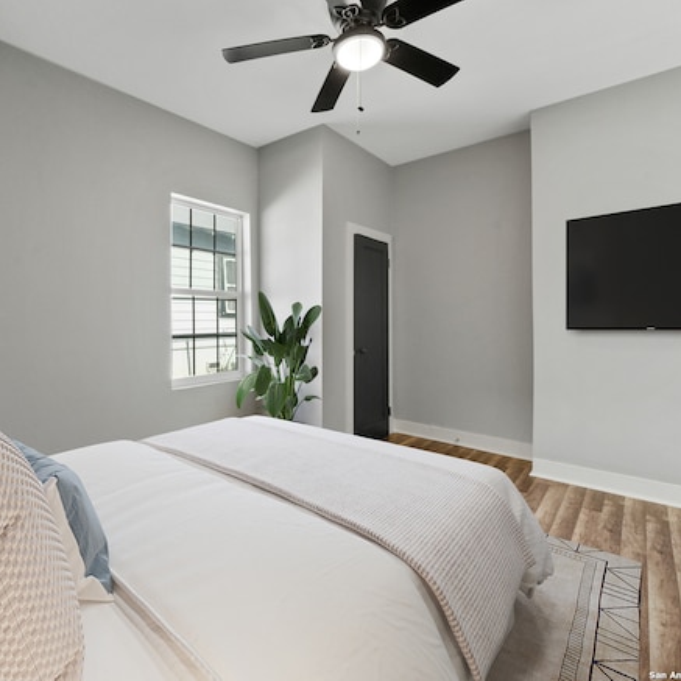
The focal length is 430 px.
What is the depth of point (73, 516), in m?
0.932
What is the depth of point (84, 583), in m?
0.846
